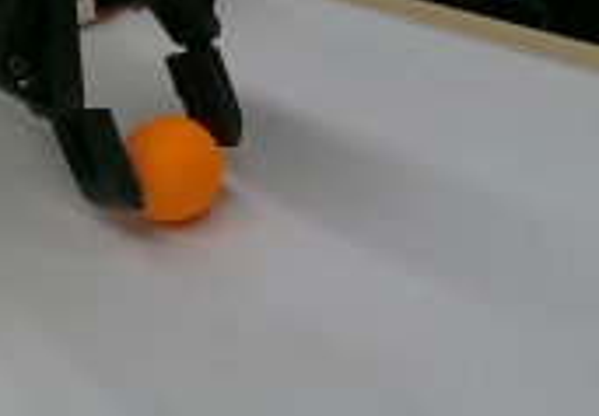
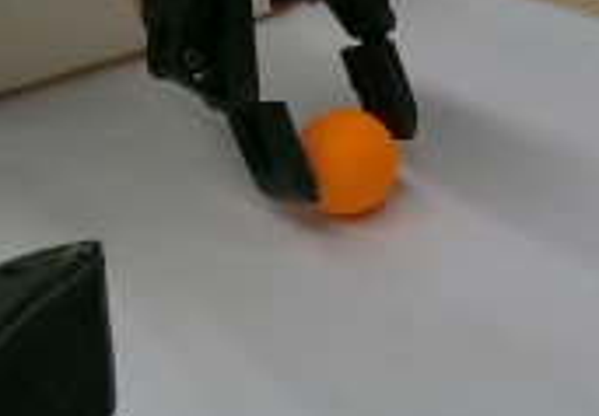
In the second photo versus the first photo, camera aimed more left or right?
left

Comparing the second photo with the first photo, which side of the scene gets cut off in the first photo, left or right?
left

